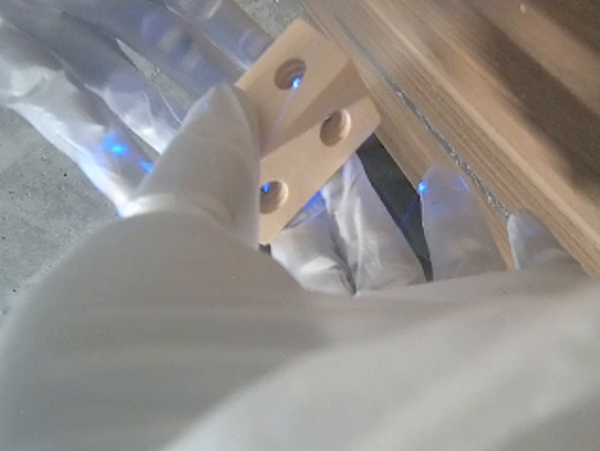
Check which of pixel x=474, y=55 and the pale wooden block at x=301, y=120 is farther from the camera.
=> pixel x=474, y=55
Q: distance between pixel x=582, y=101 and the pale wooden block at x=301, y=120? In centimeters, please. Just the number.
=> 11
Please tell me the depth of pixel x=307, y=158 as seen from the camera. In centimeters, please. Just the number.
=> 14
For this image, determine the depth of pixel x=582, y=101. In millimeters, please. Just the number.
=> 153
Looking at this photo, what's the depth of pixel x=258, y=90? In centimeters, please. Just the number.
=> 14
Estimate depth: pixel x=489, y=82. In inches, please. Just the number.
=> 9
